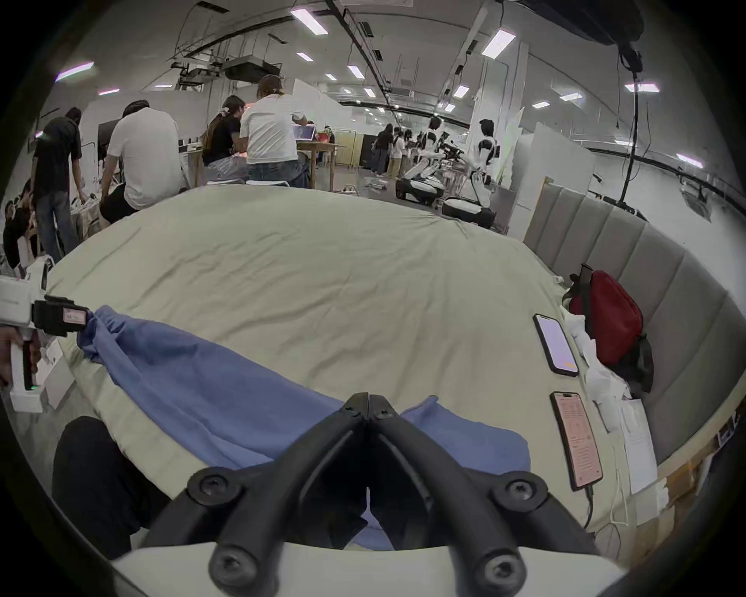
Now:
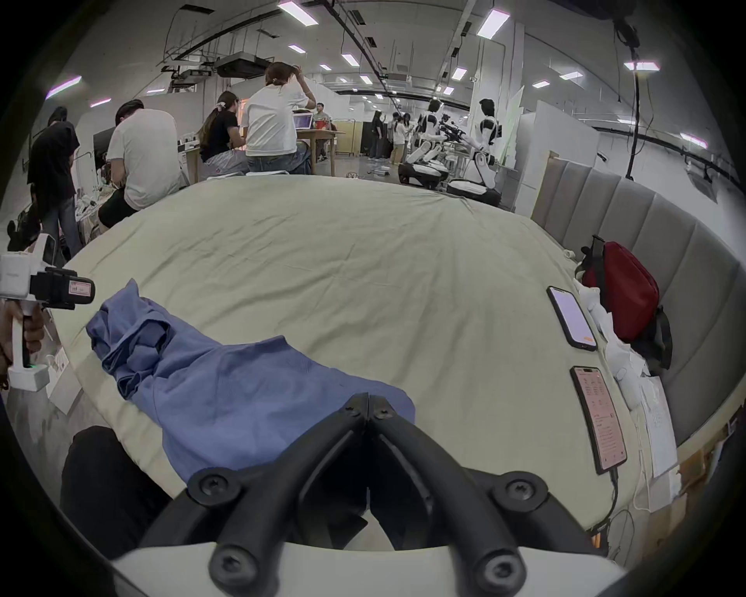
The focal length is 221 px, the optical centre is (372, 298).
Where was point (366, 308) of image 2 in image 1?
[363, 334]
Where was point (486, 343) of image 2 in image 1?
[472, 369]
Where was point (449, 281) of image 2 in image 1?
[441, 308]
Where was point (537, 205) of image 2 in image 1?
[531, 228]
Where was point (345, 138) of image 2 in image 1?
[345, 150]
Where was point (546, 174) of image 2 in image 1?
[540, 198]
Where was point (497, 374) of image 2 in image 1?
[481, 399]
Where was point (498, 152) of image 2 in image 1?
[494, 173]
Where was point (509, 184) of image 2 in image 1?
[504, 204]
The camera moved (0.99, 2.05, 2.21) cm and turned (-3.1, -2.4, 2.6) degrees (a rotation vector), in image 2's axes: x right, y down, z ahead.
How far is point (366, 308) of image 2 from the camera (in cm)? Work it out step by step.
Match in image 1: (363, 334)
Lens distortion: small
Corrected for the turn = (363, 334) rotated by (3.1, 2.4, -2.6) degrees = (374, 322)
Disparity in y = 322 - 308 = 14 px
Pixels from centre = 322 - 298 = 24 px
Depth = (focal length · move down - pixels from centre · move ahead) / disparity = (221 · 2.05 - 24 · 2.21) / 14 = (453.05 - 53.04) / 14 = 400.01 / 14 = 28.6 cm
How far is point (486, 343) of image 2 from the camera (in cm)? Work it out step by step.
Match in image 1: (472, 369)
Lens distortion: too large to triangulate
Depth ≈ 25.6 cm
